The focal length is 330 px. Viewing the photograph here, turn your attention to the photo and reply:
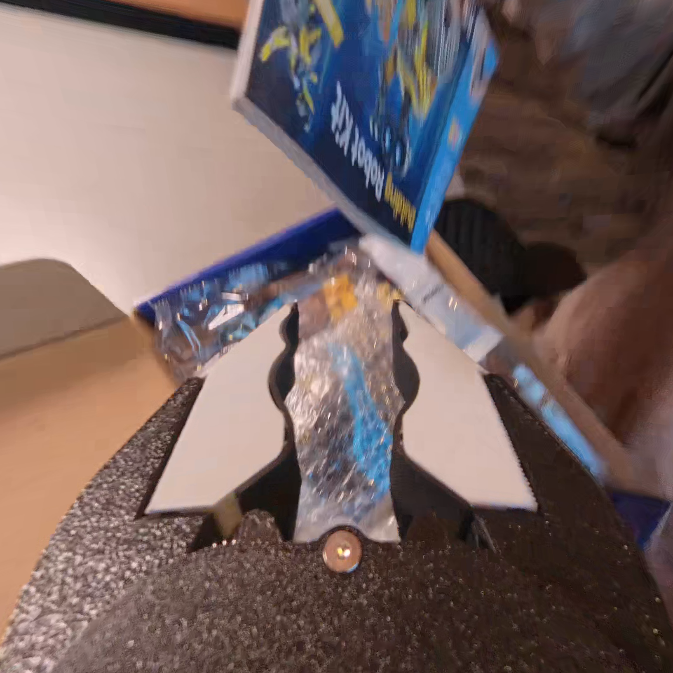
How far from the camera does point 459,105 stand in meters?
0.182

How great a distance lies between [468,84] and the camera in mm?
184

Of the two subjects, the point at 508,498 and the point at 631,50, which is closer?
the point at 508,498

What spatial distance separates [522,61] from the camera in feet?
7.032

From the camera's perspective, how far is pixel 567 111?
78.30 inches

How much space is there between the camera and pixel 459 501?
0.203 ft

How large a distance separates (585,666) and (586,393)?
332 millimetres

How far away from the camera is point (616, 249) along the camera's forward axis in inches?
62.25

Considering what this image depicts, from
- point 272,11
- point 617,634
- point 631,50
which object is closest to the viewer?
point 617,634

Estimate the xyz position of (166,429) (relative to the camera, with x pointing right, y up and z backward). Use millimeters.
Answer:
(-39, -22, -79)

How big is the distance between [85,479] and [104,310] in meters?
0.092

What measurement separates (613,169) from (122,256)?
8.313 feet

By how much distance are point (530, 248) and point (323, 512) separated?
484mm

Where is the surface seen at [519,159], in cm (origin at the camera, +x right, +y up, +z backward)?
(96.0, 91.9, -169.8)

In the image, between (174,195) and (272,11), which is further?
(174,195)

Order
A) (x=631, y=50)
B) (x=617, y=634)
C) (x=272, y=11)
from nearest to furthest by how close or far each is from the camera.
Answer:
(x=617, y=634) → (x=272, y=11) → (x=631, y=50)

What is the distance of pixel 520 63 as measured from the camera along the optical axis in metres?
2.119

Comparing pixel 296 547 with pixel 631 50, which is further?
pixel 631 50

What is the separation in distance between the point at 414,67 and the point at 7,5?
545 mm

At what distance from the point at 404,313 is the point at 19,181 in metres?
0.371

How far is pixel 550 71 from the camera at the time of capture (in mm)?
2148

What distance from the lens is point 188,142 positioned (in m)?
0.362

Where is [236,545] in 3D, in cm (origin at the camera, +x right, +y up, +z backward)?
(-1.6, -3.3, -5.3)
